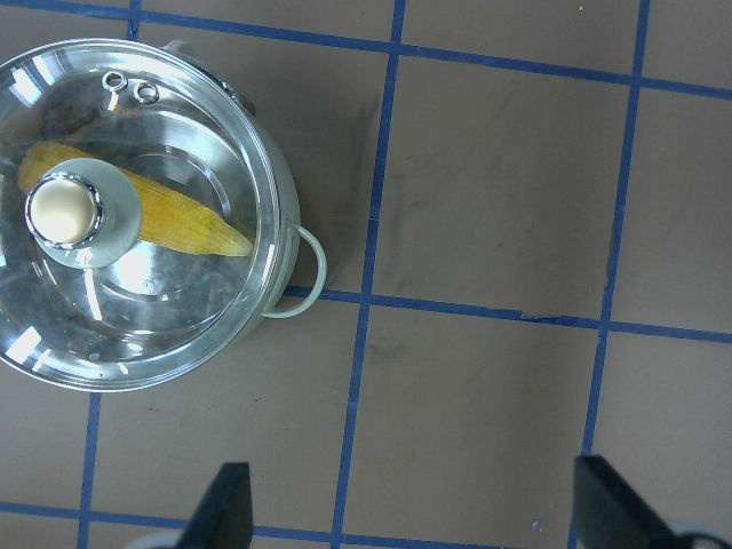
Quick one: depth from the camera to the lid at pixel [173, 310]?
I'd estimate 16.8 in.
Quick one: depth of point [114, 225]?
I'd estimate 12.7 in.
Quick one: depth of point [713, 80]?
I'd estimate 20.3 in.
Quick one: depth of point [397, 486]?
I'd estimate 20.6 in.
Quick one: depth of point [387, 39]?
I'd estimate 19.6 in.
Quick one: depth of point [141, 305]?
I'd estimate 16.8 in.
